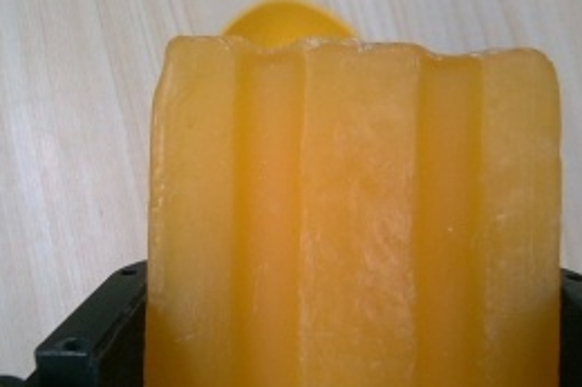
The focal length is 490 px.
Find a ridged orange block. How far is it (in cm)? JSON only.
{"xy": [352, 296], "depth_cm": 7.4}
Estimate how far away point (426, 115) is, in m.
0.076
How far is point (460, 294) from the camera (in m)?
0.074
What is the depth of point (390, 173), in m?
0.075
